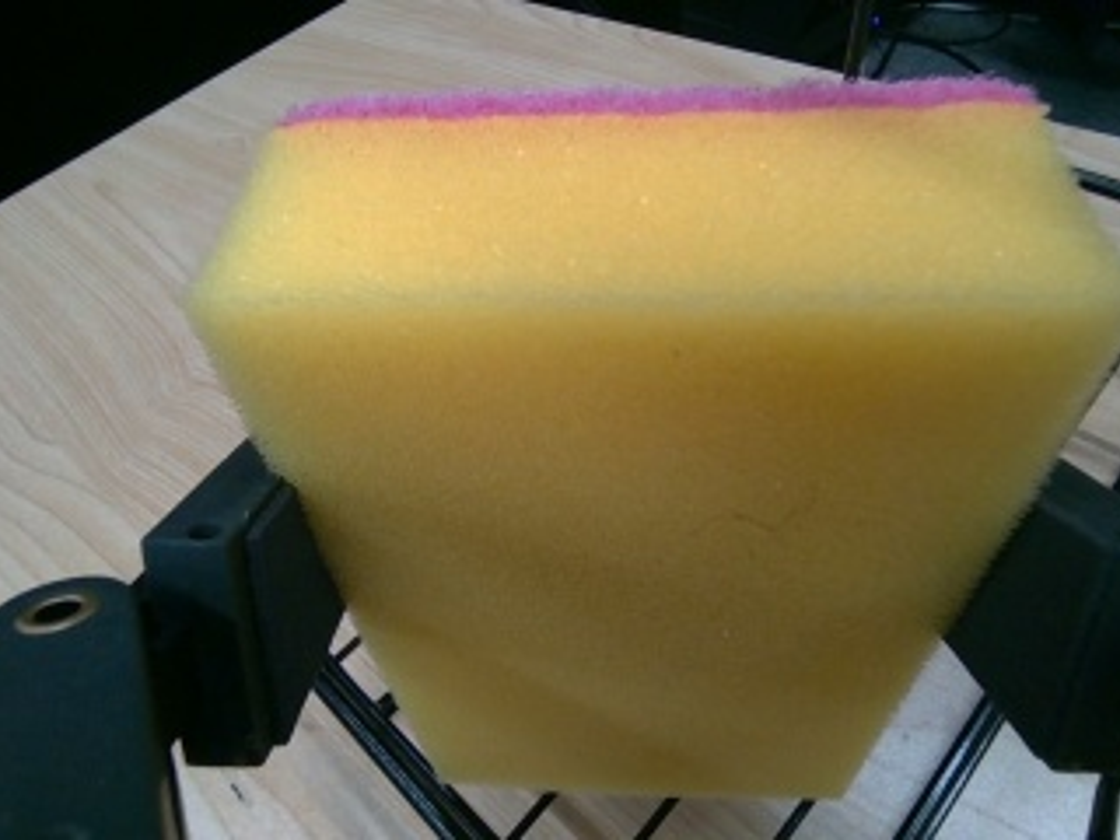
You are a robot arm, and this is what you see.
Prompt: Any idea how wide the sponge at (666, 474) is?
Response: approximately 5.9 cm

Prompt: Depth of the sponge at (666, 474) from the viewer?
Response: approximately 5.6 cm

